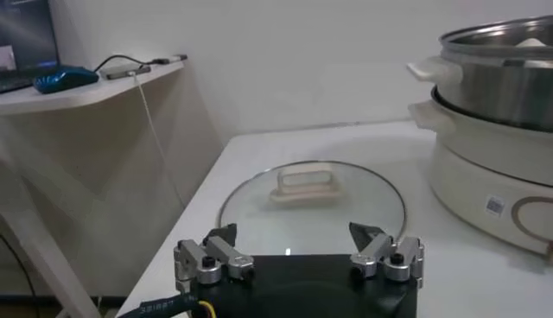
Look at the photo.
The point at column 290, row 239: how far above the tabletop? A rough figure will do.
It's 0 millimetres up.
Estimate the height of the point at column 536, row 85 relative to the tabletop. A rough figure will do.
Its height is 186 millimetres.
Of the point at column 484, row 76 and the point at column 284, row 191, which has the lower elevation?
The point at column 284, row 191 is lower.
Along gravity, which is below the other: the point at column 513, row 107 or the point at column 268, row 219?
It's the point at column 268, row 219.
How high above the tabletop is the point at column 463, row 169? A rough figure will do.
It's 77 millimetres up.
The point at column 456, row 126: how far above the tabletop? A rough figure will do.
Its height is 128 millimetres.
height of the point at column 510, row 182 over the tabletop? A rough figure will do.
Its height is 85 millimetres.
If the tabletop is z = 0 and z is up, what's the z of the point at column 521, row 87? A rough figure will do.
Its height is 183 millimetres.
